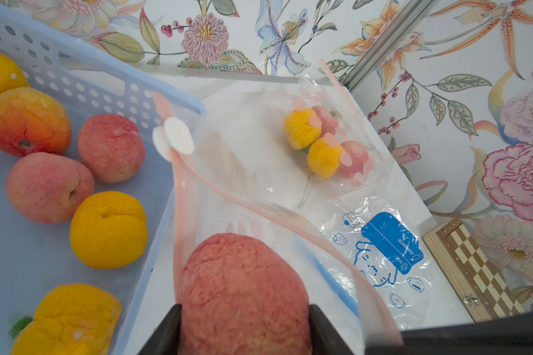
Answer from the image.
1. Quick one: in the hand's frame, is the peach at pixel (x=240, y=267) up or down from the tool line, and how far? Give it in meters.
up 0.029
